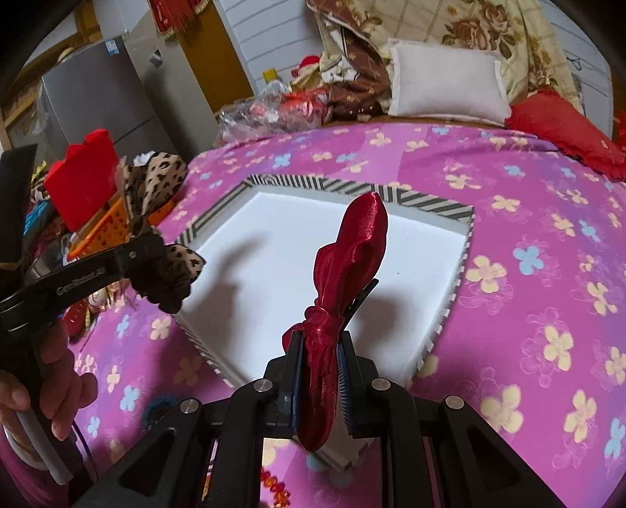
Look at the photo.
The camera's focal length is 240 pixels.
1. is the spot at pixel (412, 281) further away than 45 centimetres from cam
No
2. If you measured from the camera, would the spot at pixel (404, 86) or the spot at pixel (280, 363) be closer?
The spot at pixel (280, 363)
3. Checking: how far is the spot at pixel (123, 390) from my camera right now?
20.6 centimetres
4. How far is the spot at pixel (123, 390) from the spot at pixel (280, 363)?
27.7 centimetres
5. How far off is the spot at pixel (270, 357) from the spot at pixel (190, 381)?
9.1 centimetres
6. In three-dimensional space, how far apart are the spot at pixel (305, 133) and the spot at pixel (412, 281)?
57.3 centimetres
